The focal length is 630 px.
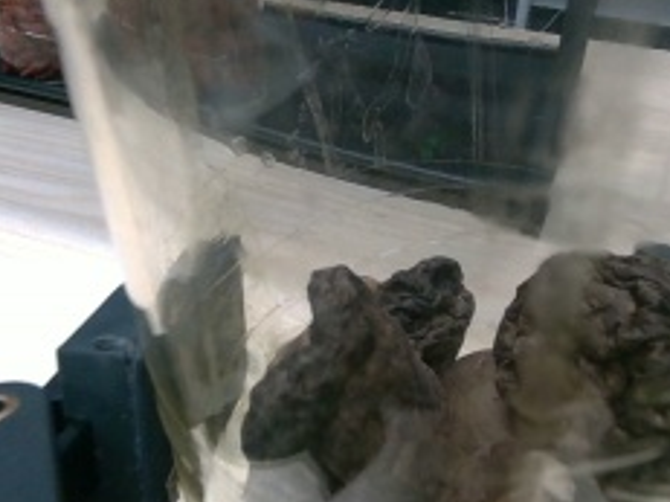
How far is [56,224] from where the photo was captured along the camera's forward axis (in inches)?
10.69

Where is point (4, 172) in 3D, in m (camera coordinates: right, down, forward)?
(-0.155, -0.037, 0.306)

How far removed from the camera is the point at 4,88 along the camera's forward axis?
36.1cm

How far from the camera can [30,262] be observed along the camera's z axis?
252 mm

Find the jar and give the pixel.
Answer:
(459, 219)

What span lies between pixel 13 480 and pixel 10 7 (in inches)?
13.55

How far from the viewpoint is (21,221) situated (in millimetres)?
273

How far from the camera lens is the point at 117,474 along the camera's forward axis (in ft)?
0.244

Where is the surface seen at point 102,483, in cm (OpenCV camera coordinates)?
(-2.7, 2.7, 7.5)

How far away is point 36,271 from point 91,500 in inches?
7.61

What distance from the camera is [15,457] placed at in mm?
61

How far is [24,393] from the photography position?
70 millimetres

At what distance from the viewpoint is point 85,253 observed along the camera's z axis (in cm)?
25.6

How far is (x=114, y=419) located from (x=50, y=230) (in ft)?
0.713
